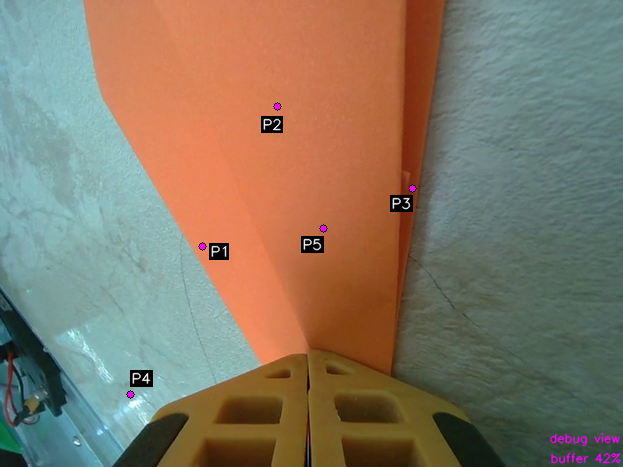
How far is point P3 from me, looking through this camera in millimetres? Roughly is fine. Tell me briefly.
It's 62 mm away.
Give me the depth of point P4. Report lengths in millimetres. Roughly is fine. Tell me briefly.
Point P4 sits about 201 mm away.
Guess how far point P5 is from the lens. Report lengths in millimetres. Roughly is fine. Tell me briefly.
About 76 mm.
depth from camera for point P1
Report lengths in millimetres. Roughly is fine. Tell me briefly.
About 107 mm.
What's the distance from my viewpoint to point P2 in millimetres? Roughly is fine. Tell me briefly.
72 mm.
